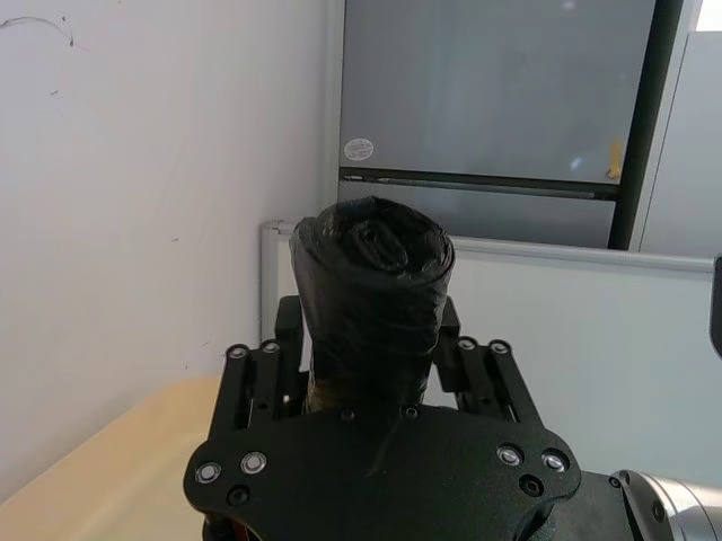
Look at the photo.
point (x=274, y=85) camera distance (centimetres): 68.4
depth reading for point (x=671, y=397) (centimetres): 69.6
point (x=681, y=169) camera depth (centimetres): 104.6
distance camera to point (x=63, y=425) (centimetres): 43.1
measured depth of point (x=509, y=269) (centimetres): 68.8
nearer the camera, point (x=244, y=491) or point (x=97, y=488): point (x=244, y=491)
